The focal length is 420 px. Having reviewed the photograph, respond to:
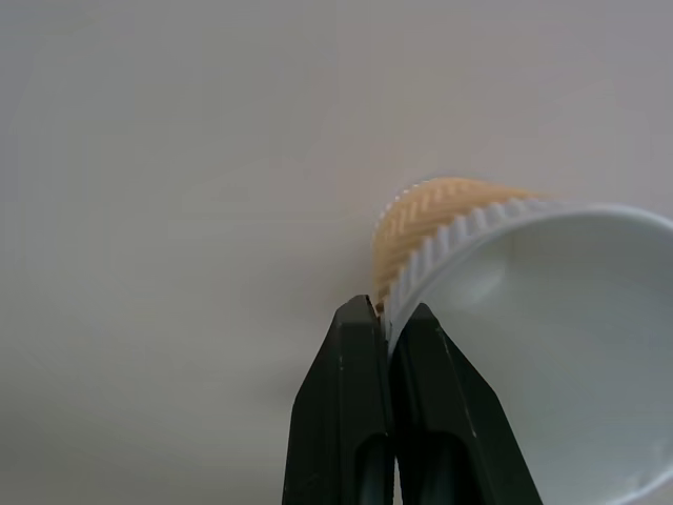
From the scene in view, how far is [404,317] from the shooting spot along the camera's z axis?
0.243 feet

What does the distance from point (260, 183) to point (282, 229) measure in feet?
0.072

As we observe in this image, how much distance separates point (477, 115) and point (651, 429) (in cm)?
12.3

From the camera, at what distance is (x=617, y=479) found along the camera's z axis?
0.273ft

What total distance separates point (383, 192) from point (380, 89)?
0.040 metres

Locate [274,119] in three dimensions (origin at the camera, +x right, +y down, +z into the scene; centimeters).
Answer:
(-2.1, -5.0, 15.4)

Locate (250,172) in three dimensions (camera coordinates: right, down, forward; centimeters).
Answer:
(-3.2, -3.2, 16.2)

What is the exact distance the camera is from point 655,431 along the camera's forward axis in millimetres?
86

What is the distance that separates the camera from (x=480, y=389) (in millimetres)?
64

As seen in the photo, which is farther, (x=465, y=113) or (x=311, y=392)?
(x=465, y=113)

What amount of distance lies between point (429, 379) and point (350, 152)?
0.115 meters

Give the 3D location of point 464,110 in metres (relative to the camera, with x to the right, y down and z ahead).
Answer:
(0.053, -0.057, 0.165)

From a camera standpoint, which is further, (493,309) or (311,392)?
(493,309)

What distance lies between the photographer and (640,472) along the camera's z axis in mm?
83

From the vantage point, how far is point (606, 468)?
8.5 centimetres

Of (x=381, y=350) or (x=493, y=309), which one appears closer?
(x=381, y=350)

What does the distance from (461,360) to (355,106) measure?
0.115 meters

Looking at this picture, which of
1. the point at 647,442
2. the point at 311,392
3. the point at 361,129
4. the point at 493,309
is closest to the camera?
the point at 311,392

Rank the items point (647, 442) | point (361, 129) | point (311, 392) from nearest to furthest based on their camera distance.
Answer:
point (311, 392) < point (647, 442) < point (361, 129)

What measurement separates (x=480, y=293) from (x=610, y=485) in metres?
0.058

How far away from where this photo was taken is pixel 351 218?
0.177 metres

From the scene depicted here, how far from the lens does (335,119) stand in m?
0.157

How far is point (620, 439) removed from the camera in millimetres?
87
